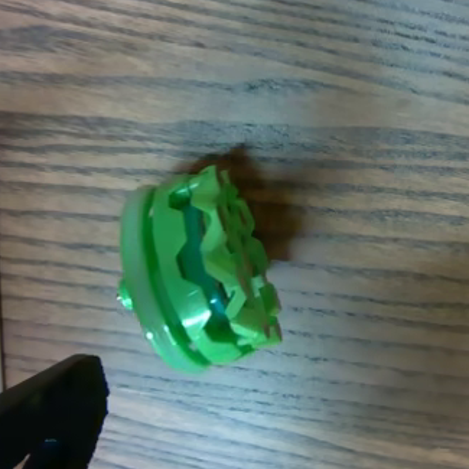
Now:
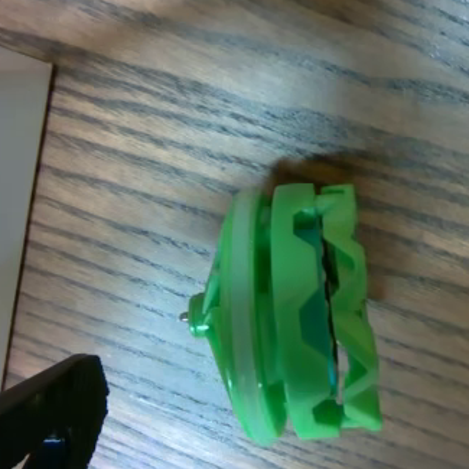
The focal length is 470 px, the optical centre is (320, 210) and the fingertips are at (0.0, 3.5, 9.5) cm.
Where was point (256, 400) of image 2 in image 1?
[169, 341]
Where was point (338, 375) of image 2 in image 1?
[219, 302]
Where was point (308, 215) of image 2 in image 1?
[182, 195]
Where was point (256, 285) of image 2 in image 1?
[145, 249]
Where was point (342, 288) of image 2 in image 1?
[207, 236]
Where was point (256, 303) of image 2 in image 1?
[148, 267]
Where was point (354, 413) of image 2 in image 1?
[240, 329]
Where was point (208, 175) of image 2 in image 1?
[128, 188]
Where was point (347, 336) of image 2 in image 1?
[215, 268]
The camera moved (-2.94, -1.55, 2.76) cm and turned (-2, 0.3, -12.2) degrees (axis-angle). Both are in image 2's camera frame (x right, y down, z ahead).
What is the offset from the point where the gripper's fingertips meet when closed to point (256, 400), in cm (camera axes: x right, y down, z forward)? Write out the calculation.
Same point in image 1: (169, 341)
Lens distortion: small
With the camera's turn undone = (169, 341) rotated by (2, -0.3, 12.2) degrees = (145, 289)
Shift in x = 145 − 256 = -111 px
Pixels from centre = 145 − 320 = -175 px
Depth = (focal length × move right − pixels from centre × move ahead) / shift = (470 × (-2.94) − (-175) × 2.76) / (-111) = (-1381.8 − (-483)) / (-111) = -898.8 / (-111) = 8.1 cm
Right of the camera = (x − centre x) × depth / focal length = (256 − 320) × 8.1 / 470 = -1.1 cm
Down from the camera = (y − centre y) × depth / focal length = (400 − 210) × 8.1 / 470 = 3.3 cm
From the fingertips = (right, down, depth) − fingertips = (-1.1, 3.3, 8.1) − (0.0, 3.5, 9.5) = (-1.1, -0.2, -1.4) cm
Between the fingers? yes
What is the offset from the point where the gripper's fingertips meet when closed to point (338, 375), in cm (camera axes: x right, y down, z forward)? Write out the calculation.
Same point in image 1: (219, 302)
Lens distortion: small
With the camera's turn undone = (219, 302) rotated by (2, -0.3, 12.2) degrees = (202, 262)
Shift in x = 202 − 338 = -136 px
Pixels from centre = 202 − 320 = -118 px
Depth = (focal length × move right − pixels from centre × move ahead) / shift = (470 × (-2.94) − (-118) × 2.76) / (-136) = (-1381.8 − (-325.68)) / (-136) = -1056.12 / (-136) = 7.8 cm
Right of the camera = (x − centre x) × depth / focal length = (338 − 320) × 7.8 / 470 = 0.3 cm
Down from the camera = (y − centre y) × depth / focal length = (375 − 210) × 7.8 / 470 = 2.7 cm
From the fingertips = (right, down, depth) − fingertips = (0.3, 2.7, 7.8) − (0.0, 3.5, 9.5) = (0.3, -0.8, -1.7) cm
Between the fingers? maybe
